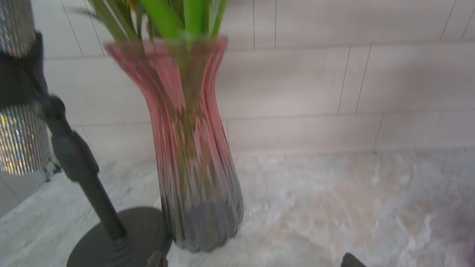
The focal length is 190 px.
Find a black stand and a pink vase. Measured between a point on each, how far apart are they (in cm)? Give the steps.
Black stand: at (109, 256), depth ≈ 21.8 cm
Pink vase: at (172, 69), depth ≈ 14.5 cm
Difference across the image ≈ 19.9 cm
Depth difference = 21.8 - 14.5 = 7.3 cm
Straight-line distance = √(difference across the image² + depth difference²) = √(19.9² + 7.3²) = 21.2 cm
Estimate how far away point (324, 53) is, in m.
0.351
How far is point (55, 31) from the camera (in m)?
0.315
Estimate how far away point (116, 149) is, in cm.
39.7
